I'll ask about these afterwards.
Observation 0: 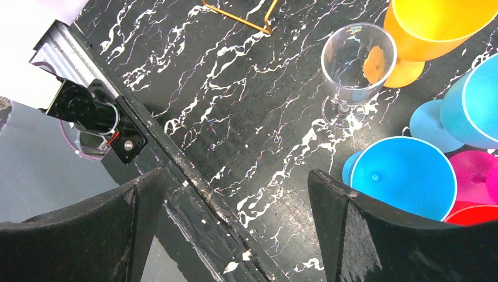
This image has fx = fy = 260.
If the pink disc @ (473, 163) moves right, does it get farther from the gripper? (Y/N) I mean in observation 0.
Y
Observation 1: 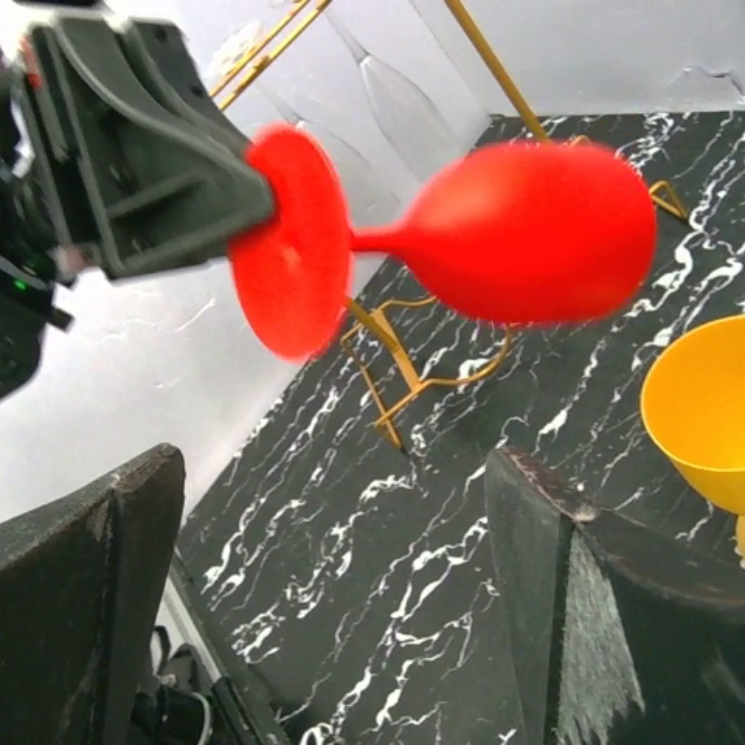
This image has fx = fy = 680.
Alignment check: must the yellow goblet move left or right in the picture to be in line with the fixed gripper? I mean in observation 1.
left
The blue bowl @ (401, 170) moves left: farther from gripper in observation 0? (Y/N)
N
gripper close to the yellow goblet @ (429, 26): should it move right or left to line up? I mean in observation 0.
right
